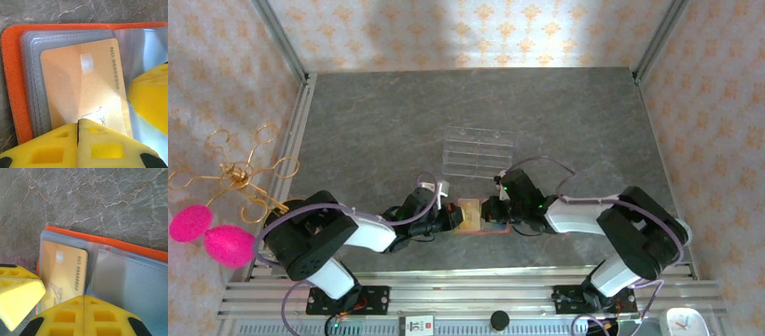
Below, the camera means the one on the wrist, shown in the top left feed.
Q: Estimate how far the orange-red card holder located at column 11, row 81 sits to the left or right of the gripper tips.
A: 29 mm left
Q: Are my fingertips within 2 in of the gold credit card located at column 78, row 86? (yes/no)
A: yes
